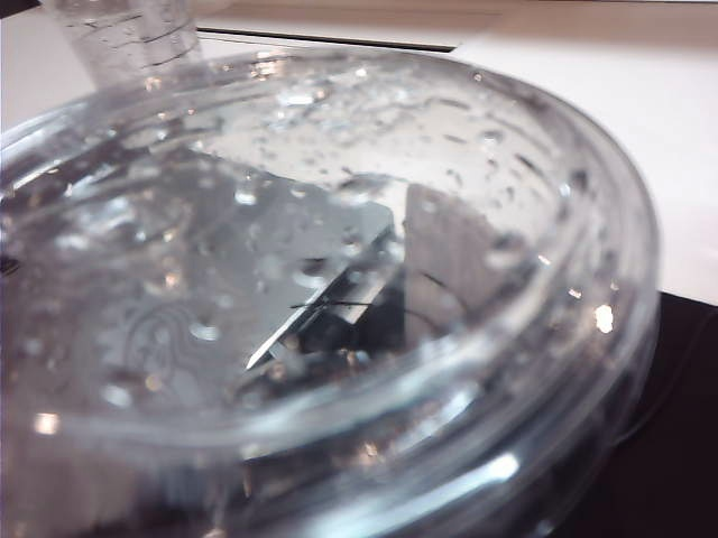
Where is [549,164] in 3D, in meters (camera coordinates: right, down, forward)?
(0.097, -0.055, 0.270)

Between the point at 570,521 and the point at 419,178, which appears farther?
the point at 419,178

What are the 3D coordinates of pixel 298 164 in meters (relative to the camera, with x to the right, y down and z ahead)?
(-0.039, -0.061, 0.299)

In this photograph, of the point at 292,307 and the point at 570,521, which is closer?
the point at 570,521

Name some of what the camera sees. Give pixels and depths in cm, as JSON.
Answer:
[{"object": "droplet-covered dome lid", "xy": [338, 281], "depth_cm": 21.7}]

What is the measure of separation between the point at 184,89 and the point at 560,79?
0.849 feet

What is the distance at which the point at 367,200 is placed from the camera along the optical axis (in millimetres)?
263

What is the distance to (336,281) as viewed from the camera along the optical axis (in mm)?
217

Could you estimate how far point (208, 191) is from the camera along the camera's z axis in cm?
28.1

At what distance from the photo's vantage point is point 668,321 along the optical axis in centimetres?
17.9

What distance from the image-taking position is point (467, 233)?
238mm

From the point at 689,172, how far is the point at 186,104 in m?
0.30

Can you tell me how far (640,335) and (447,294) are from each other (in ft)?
0.23

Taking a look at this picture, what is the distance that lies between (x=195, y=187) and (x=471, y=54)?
25.4cm

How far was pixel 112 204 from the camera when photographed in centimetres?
28.1

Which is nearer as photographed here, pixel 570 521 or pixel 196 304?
pixel 570 521

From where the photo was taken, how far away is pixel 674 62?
341 mm

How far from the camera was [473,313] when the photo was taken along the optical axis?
0.650ft
